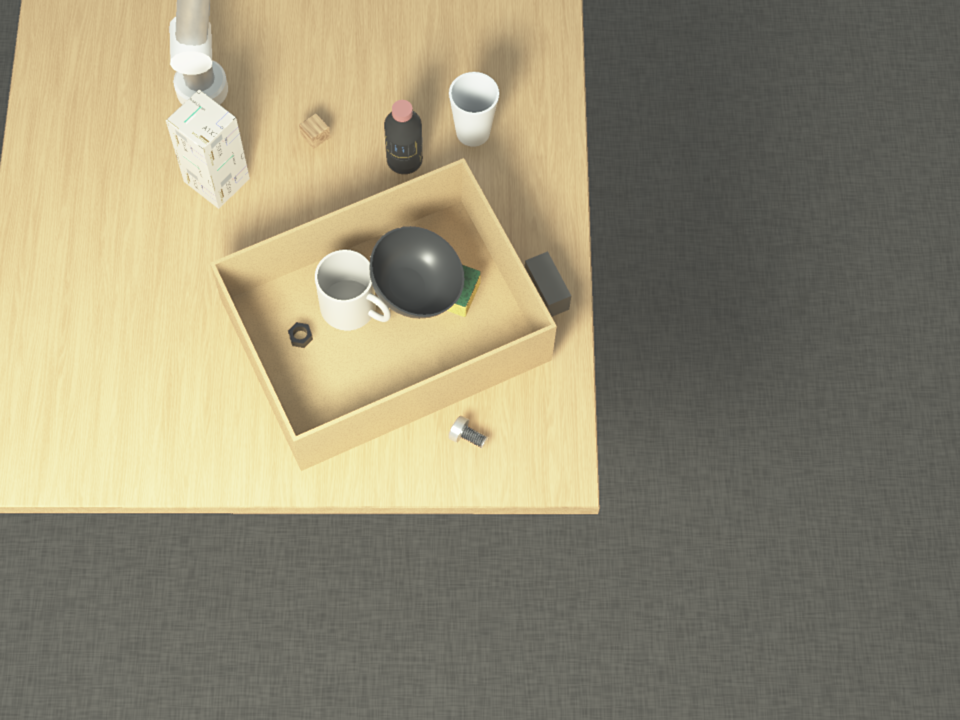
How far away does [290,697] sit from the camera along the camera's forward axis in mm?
3137

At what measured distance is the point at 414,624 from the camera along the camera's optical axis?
3.197 metres

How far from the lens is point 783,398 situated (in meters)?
3.398

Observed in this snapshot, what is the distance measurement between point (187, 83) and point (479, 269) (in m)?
0.540

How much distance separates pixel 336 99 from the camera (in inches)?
102.19

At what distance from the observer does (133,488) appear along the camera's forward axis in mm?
2334

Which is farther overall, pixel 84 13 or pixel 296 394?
pixel 84 13

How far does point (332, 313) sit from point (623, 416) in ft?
3.688

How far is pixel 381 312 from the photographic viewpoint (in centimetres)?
244.7

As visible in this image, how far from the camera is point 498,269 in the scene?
247.8cm

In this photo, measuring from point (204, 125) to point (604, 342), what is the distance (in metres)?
1.294

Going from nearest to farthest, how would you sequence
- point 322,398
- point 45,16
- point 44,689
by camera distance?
1. point 322,398
2. point 45,16
3. point 44,689

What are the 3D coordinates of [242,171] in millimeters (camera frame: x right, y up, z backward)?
(-360, 285, -2499)

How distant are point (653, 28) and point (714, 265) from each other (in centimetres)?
61.1

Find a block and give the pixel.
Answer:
(548, 283)

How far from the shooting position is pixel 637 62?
12.200ft

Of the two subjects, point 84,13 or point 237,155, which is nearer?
point 237,155

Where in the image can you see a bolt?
(466, 433)

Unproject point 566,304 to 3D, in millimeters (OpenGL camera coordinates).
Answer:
(128, 82, -2434)
